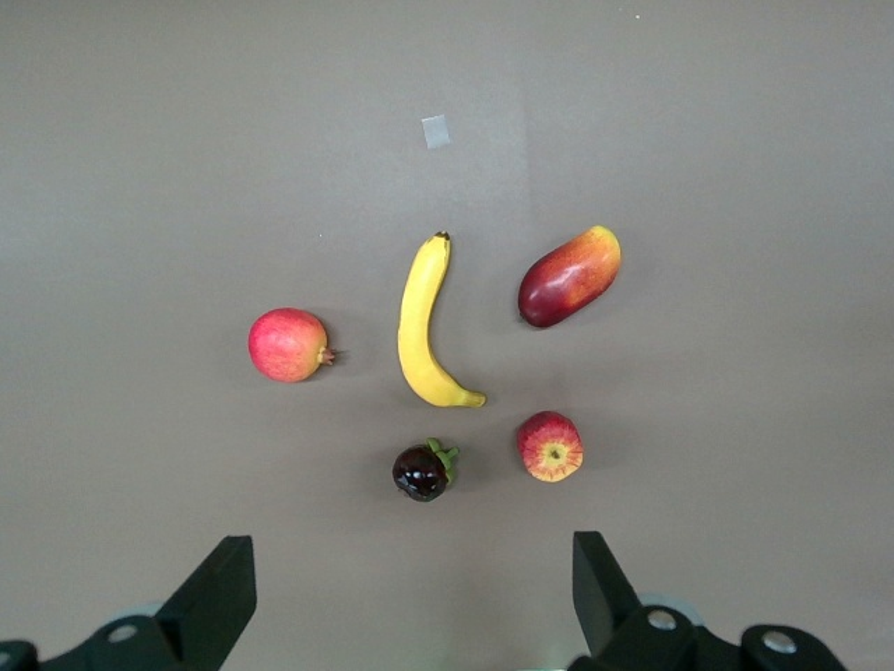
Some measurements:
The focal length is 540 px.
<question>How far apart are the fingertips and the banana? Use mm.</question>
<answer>407 millimeters</answer>
